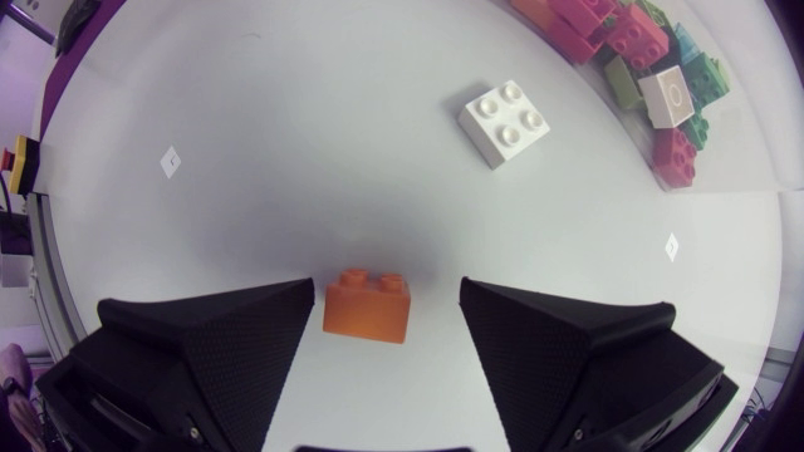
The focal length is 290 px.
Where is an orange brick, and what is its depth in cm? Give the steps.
Pixel: (367, 308)
Opposite edges: (325, 298), (408, 310)
Size in pixels = sqrt((408 - 325)^2 + (310 - 298)^2) = 84 px
Real size ≈ 3.1 cm
Depth = focal length * real size / size in pixels = 290 * 3.1 / 84 = 10.7 cm
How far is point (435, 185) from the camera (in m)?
0.14
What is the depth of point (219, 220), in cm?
13.8
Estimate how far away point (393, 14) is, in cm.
14.7
